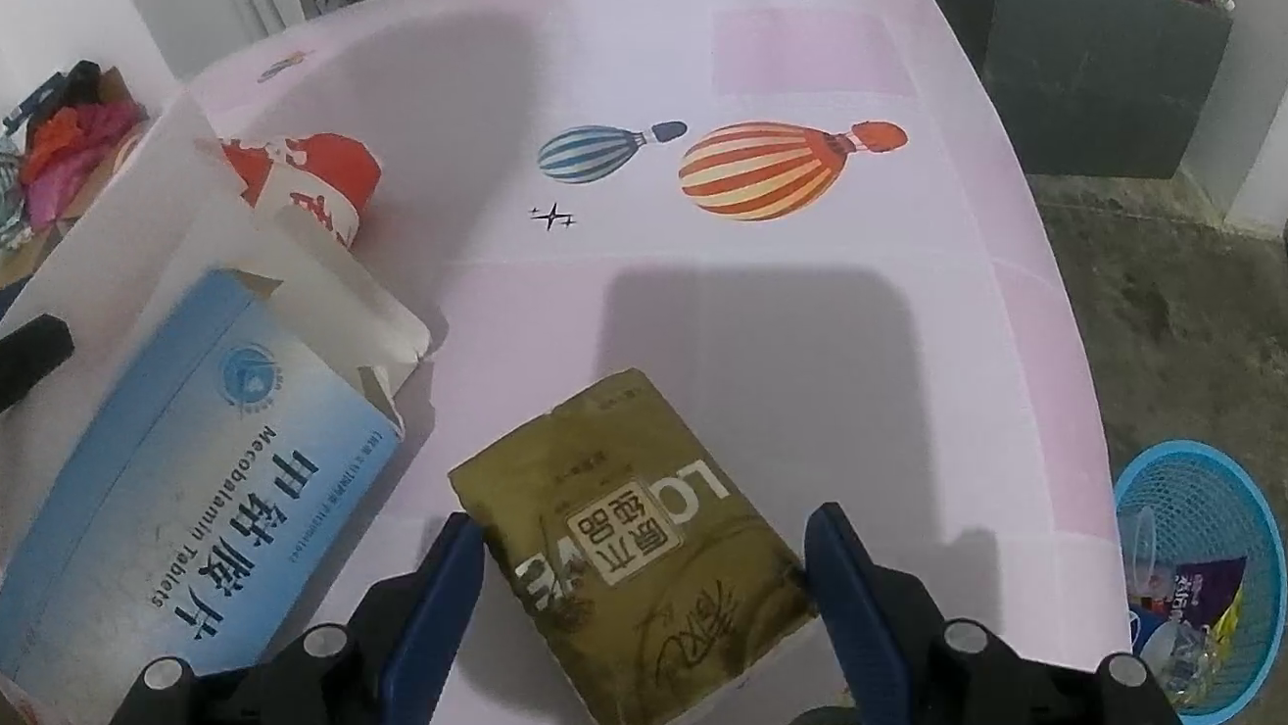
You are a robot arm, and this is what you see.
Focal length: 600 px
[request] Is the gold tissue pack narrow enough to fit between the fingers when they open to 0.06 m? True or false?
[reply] True
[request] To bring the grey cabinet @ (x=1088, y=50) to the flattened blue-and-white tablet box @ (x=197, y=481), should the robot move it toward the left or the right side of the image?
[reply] left
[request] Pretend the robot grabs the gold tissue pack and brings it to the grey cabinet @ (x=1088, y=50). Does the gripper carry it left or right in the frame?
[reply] right
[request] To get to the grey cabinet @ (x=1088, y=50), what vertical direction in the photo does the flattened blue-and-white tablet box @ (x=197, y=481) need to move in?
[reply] up
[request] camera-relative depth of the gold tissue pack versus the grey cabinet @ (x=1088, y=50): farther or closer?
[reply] closer
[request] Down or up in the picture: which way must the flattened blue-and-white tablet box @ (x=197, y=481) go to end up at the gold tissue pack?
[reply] down
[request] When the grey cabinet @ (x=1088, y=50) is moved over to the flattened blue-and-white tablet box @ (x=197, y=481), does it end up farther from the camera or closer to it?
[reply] closer
